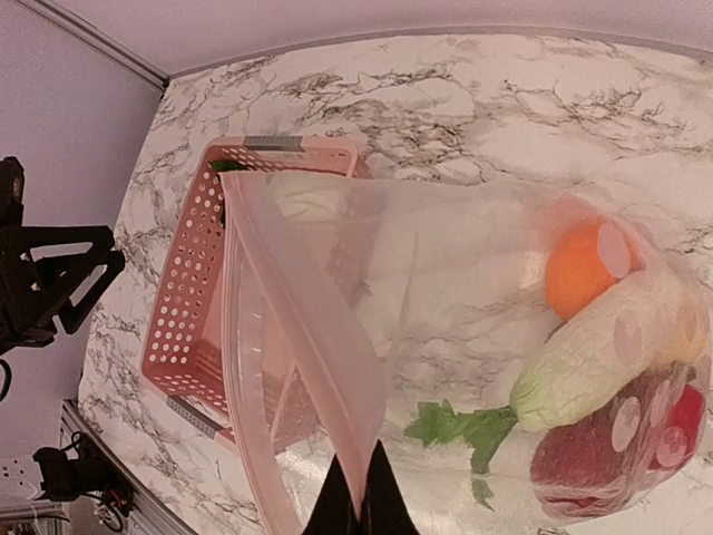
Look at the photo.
If I'm looking through this camera, how far away is the spot at (419, 143)?
a: 237 millimeters
b: 381 millimeters
c: 613 millimeters
d: 148 millimeters

b

If I'm looking through this camera, how far away is the spot at (197, 439)?
a: 890 millimeters
b: 437 millimeters
c: 1812 millimeters

b

If I'm looking through this camera, how far away is the spot at (106, 140)?
a: 174 millimeters
b: 653 millimeters
c: 90 millimeters
d: 337 millimeters

b

If I'm looking through this camera, how far away is the spot at (64, 376)?
a: 979 millimeters
b: 642 millimeters

b

If I'm looking through this camera, how far away is the spot at (352, 15)?
a: 441 millimeters
b: 636 millimeters

a

